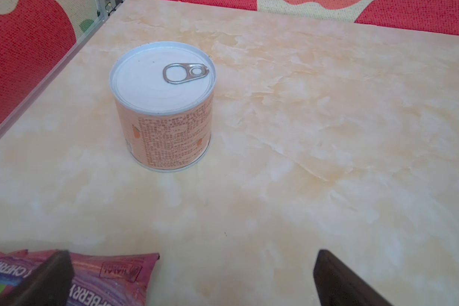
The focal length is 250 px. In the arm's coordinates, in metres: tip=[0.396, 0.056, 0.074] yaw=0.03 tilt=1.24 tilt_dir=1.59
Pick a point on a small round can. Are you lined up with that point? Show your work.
Small round can: pixel (163, 77)
Where the gripper would land if lowered straight down: (190, 299)
Offset right in the image ≈ -0.021 m
Offset up in the image ≈ 0.113 m
Image right, in the arm's axes = (cos(yaw), sin(yaw)) = (cos(0.03), sin(0.03)) = (1.000, 0.030)
Image up, in the arm's axes = (-sin(yaw), cos(yaw)) = (-0.030, 1.000)
Move = offset right · image right + offset up · image up = -0.021 · (1.000, 0.030) + 0.113 · (-0.030, 1.000) = (-0.024, 0.112) m
New position = tip + move = (0.396, 0.056) + (-0.024, 0.112) = (0.372, 0.168) m
Length of the move = √((-0.024)² + 0.112²) = 0.115 m
Lined up (within 0.02 m)? 0.115 ≥ 0.02, so no
